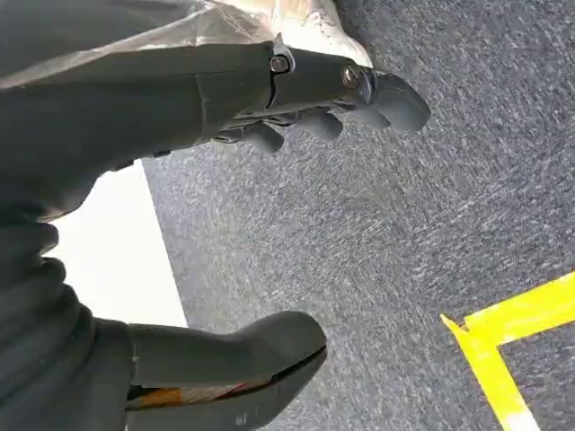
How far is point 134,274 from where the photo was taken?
5.497 feet

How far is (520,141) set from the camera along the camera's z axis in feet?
1.889

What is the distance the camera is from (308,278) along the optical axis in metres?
0.995

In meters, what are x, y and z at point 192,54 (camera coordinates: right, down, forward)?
(-0.064, -0.110, 0.271)

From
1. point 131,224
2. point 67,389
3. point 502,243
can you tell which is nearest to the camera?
point 67,389

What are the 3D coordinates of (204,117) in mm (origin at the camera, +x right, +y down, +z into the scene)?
(-57, -68, 274)

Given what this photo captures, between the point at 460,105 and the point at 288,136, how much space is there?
0.461 m

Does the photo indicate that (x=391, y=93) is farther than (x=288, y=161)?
No

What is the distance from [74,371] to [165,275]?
5.147ft

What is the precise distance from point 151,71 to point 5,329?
0.165 meters

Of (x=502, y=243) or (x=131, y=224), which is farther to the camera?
(x=131, y=224)

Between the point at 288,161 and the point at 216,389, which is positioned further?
the point at 288,161

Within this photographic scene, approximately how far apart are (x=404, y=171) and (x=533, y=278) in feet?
0.969

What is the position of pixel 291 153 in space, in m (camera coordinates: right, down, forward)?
(0.012, -0.158, 1.006)

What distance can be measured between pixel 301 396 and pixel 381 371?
1.103 feet

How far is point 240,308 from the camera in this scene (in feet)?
4.176

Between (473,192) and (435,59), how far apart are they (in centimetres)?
24.9

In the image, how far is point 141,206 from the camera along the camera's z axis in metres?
1.829

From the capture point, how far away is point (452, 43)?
0.655 metres

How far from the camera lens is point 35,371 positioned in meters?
0.203

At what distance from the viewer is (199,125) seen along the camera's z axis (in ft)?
0.902

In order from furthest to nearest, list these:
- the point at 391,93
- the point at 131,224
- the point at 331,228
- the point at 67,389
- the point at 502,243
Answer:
the point at 131,224 → the point at 331,228 → the point at 502,243 → the point at 391,93 → the point at 67,389

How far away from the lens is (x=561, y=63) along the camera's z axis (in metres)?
0.526
